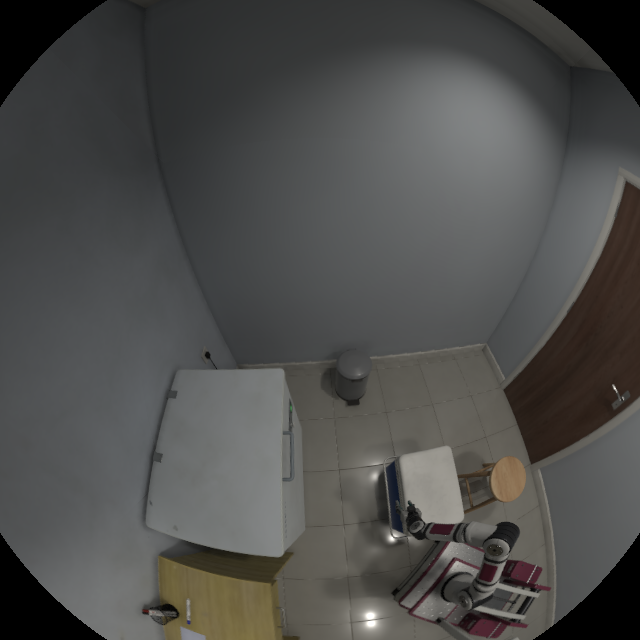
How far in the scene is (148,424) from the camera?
69.6cm

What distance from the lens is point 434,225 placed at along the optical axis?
3.577 ft

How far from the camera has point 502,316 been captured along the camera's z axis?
5.425ft

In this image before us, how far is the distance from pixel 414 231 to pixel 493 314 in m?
1.201

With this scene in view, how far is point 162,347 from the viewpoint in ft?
2.909

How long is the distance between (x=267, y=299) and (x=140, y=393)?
0.914m

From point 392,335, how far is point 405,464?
0.968 m

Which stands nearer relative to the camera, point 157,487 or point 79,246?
point 79,246

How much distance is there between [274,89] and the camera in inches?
23.63

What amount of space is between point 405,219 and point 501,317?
1437 mm

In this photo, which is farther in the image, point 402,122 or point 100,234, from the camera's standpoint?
point 402,122

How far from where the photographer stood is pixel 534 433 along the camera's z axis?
3.716 ft

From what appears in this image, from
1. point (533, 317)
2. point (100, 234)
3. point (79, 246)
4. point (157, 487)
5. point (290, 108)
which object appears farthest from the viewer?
point (533, 317)

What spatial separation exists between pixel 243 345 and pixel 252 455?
1101mm

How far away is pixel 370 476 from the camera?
4.258ft

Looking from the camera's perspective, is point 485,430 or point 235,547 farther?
point 485,430

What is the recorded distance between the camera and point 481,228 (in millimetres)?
1083

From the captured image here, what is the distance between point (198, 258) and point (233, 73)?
988 millimetres

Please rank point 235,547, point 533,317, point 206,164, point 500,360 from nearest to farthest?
point 235,547 < point 206,164 < point 533,317 < point 500,360

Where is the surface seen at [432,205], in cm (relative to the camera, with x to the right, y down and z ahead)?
(58.6, -59.7, 100.8)

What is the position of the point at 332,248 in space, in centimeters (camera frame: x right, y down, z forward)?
(6.6, -37.8, 118.6)

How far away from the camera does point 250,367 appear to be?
1.902m

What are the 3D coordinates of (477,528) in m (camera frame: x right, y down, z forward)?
(0.475, 0.629, 0.374)
